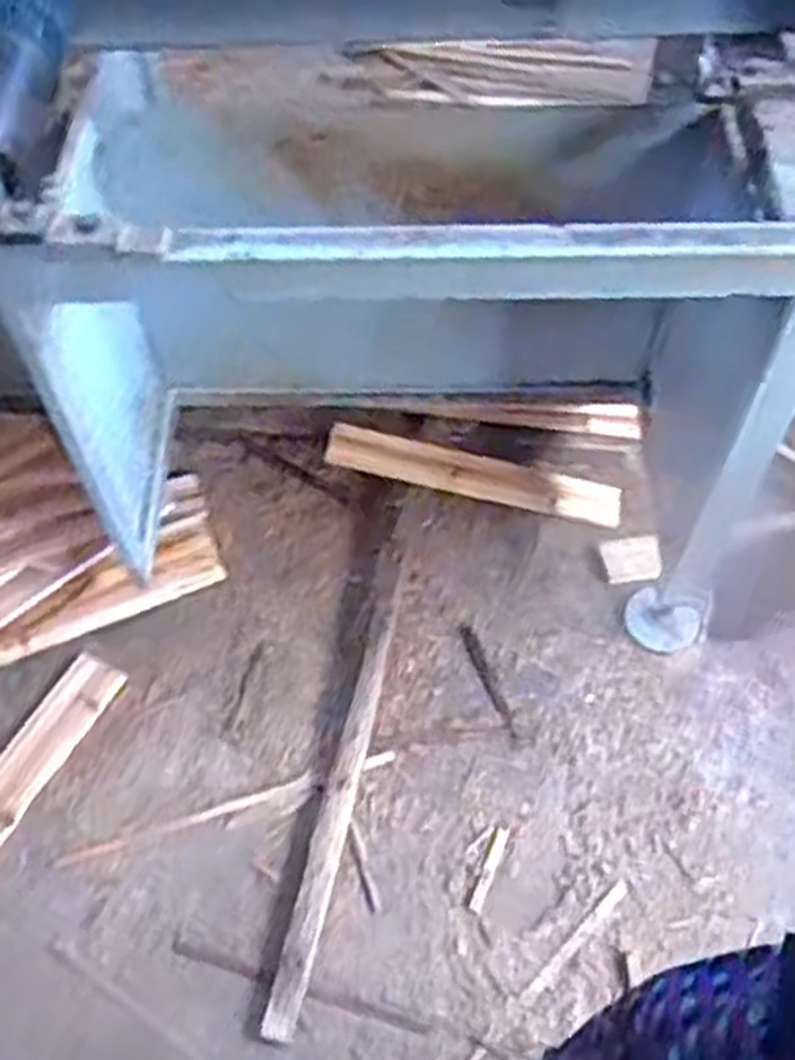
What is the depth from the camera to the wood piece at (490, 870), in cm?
137.4
